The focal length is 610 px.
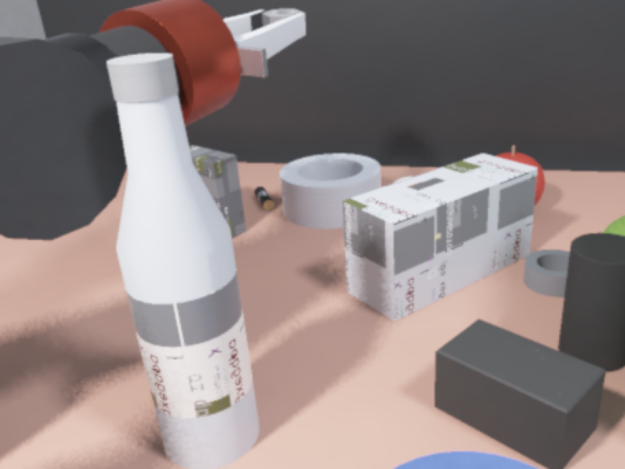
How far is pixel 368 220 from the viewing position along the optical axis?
473 millimetres

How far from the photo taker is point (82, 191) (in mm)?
320

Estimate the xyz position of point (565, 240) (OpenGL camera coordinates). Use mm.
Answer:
(249, -6, -590)

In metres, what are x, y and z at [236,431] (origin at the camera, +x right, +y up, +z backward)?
(-0.045, -0.116, -0.356)

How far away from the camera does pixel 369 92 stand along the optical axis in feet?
2.81

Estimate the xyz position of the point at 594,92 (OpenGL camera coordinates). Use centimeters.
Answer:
(36.1, 18.2, -77.1)

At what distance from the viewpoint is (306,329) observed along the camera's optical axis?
48.4cm

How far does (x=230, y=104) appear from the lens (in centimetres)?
92.5

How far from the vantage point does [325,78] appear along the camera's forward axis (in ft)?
2.84

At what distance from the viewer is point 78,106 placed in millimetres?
308

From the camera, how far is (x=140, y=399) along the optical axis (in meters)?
0.42

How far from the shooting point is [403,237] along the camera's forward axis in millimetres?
459
